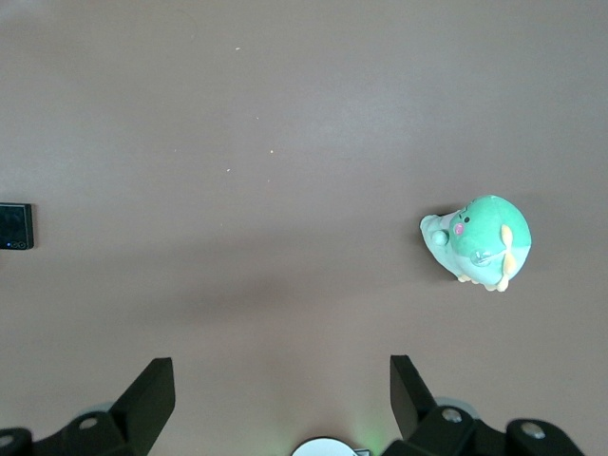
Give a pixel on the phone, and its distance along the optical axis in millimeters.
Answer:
(16, 226), 648 millimeters

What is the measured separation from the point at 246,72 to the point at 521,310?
2.133 ft

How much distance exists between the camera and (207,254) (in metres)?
0.668

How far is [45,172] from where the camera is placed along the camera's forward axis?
0.649 meters

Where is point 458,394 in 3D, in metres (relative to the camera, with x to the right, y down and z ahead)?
(0.293, 0.319, 0.704)

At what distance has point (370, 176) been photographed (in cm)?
64.1

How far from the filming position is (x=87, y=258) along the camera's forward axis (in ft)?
2.208

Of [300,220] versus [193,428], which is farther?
[193,428]

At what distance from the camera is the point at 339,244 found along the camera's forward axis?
661mm

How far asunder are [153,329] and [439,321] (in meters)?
0.537

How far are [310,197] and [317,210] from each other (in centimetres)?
2.7

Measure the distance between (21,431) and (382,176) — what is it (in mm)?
599

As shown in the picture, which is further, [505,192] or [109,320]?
[109,320]

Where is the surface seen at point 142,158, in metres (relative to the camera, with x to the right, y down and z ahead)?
(-0.287, -0.125, 0.643)

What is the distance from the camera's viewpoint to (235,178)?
0.646 m

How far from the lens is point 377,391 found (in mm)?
706

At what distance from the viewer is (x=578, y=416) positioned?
70.7 centimetres
